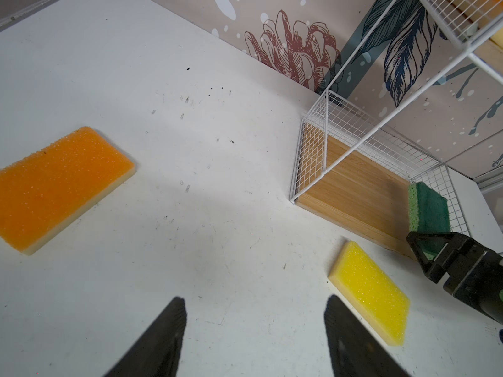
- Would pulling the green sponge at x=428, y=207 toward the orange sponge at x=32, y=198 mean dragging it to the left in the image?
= yes
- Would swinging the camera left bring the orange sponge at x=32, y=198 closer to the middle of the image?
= yes
